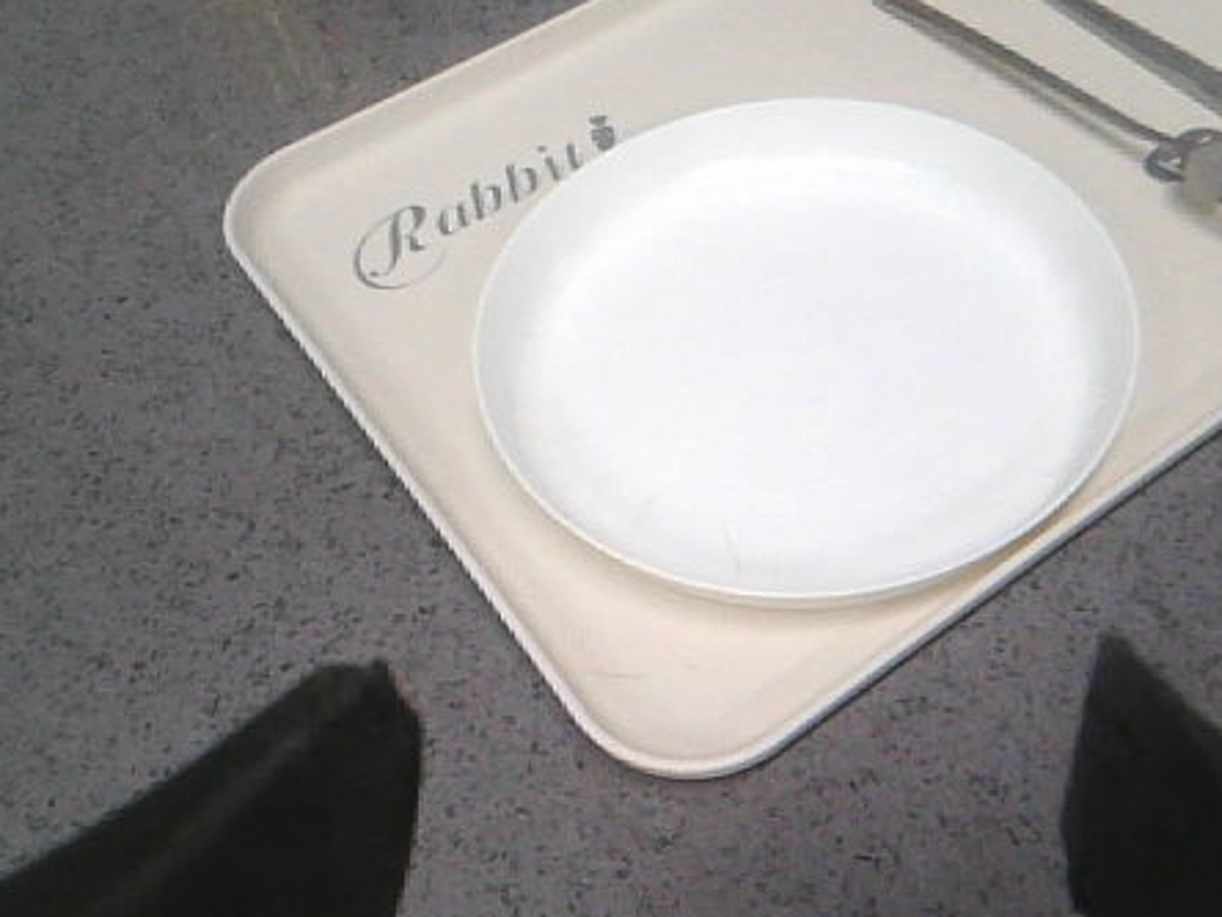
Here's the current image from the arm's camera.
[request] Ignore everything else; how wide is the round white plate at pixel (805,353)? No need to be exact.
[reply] Close to 182 mm.
